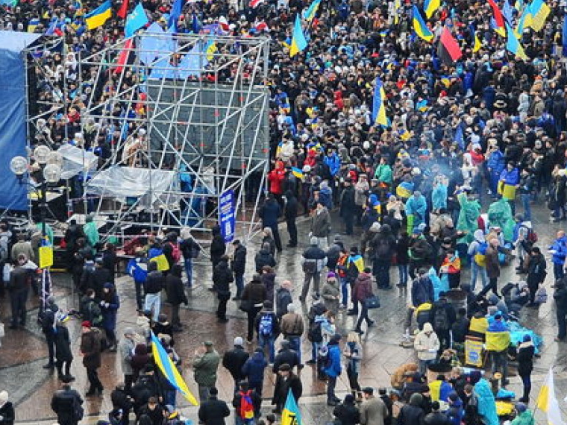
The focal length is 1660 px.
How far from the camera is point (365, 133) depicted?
33291mm

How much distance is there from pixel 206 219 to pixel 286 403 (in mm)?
10708

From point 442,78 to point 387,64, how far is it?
1545 millimetres

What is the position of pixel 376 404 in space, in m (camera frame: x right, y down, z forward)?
(1.16, 2.40, 20.67)

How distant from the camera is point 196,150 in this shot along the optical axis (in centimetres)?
3125

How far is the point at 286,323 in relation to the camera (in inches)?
929

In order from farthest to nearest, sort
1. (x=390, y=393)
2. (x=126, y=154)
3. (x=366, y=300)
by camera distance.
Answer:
(x=126, y=154)
(x=366, y=300)
(x=390, y=393)

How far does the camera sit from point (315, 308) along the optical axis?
24.2 m

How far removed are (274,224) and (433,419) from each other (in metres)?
9.09

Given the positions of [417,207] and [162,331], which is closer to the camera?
[162,331]

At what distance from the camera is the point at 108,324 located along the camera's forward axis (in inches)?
993

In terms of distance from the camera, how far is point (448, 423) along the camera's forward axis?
20.6 meters

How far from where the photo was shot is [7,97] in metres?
30.2

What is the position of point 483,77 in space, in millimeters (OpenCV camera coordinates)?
(4427, -2976, 36654)

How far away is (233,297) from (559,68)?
12663 mm

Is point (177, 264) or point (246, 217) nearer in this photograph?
point (177, 264)

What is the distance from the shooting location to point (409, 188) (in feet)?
97.0

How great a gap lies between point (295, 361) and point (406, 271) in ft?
19.4

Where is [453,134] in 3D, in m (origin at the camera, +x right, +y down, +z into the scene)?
(3.36, -1.54, 32.80)

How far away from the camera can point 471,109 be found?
34.4m

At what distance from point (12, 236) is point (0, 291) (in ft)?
4.66

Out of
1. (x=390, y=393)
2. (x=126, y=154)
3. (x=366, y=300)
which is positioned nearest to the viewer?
(x=390, y=393)
